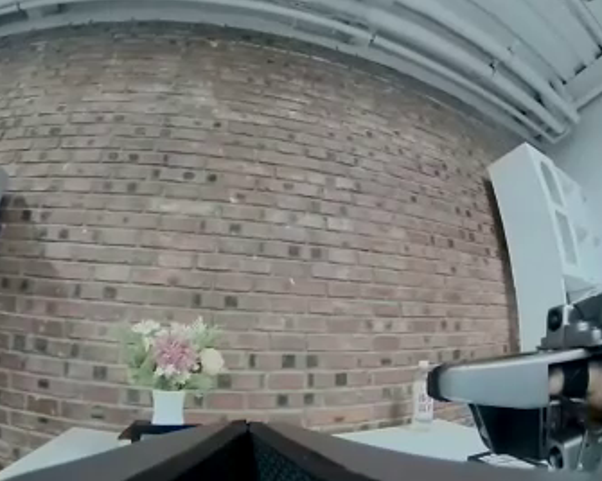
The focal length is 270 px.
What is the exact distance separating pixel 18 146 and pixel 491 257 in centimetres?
214.4

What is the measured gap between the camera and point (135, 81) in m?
0.946

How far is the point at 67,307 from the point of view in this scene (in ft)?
1.966

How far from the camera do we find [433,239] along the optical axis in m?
1.150

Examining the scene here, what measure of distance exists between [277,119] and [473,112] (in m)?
1.526

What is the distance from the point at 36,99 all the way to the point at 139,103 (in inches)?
19.24

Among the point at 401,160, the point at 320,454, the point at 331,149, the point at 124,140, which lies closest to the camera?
the point at 320,454

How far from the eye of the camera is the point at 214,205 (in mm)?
867

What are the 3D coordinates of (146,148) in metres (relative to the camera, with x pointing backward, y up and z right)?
(-0.859, 0.348, -0.537)

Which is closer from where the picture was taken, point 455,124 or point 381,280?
point 381,280

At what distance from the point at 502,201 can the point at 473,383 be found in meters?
1.536

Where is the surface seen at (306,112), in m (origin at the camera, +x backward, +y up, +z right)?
(-1.157, 0.562, 0.034)

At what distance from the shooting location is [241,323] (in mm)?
766

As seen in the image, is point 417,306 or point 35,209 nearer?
point 35,209

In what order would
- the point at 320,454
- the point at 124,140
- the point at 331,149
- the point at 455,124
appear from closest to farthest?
the point at 320,454 → the point at 124,140 → the point at 331,149 → the point at 455,124

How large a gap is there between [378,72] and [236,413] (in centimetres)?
180.6

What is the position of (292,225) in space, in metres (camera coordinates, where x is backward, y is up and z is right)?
(-0.936, 0.053, -0.030)

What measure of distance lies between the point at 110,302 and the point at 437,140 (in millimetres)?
1672

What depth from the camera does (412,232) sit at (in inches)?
43.97

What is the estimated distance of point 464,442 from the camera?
594 millimetres

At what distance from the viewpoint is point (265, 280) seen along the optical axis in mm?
836

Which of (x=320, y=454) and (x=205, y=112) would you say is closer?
(x=320, y=454)

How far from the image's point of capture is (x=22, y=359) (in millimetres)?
492
